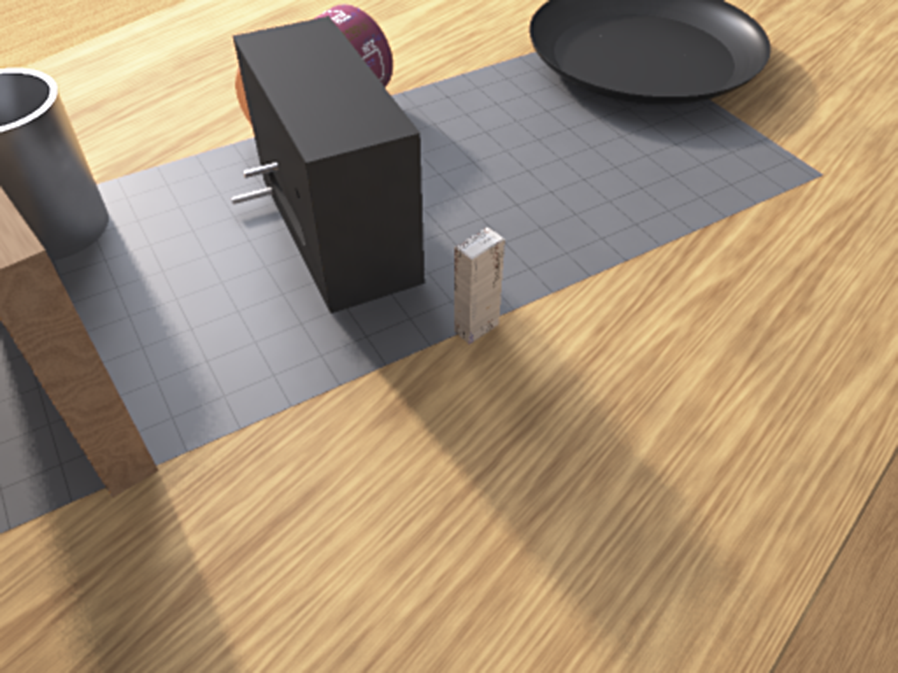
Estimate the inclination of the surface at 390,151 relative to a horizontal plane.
89°

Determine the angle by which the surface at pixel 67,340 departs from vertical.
0°

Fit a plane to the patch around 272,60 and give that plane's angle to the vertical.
90°

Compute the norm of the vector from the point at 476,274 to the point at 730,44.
43.5 centimeters

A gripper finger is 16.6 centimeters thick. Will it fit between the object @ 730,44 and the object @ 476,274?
yep

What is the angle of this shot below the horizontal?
48°

